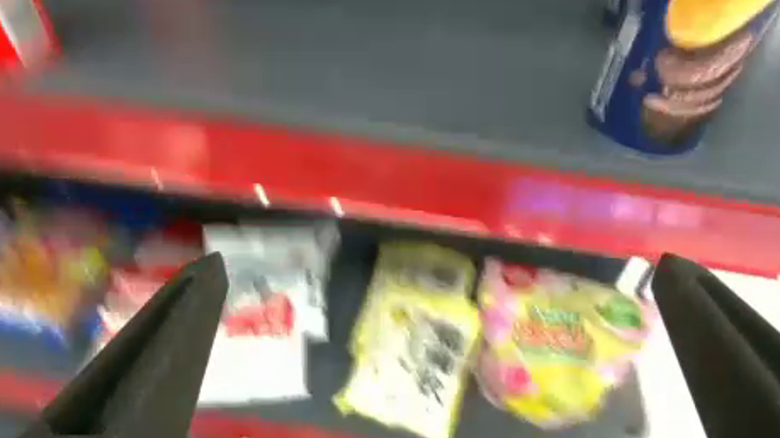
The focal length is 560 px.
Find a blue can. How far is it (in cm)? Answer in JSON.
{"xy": [692, 28], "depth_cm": 24.7}
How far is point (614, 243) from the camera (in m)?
0.311
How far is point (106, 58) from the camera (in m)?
0.343
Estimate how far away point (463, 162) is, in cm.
29.9
